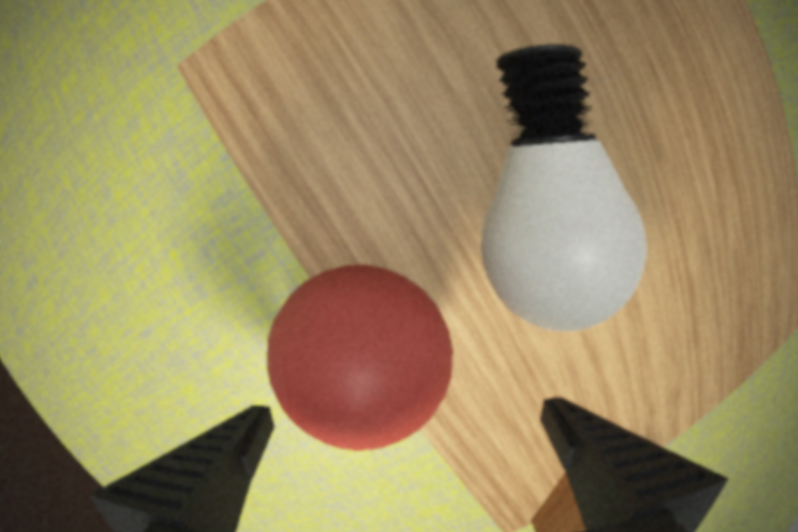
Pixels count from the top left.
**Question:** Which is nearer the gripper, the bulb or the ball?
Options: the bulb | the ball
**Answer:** the ball

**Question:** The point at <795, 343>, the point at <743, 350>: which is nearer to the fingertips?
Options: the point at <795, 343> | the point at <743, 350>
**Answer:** the point at <743, 350>

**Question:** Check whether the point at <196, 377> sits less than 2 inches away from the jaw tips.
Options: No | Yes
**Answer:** No

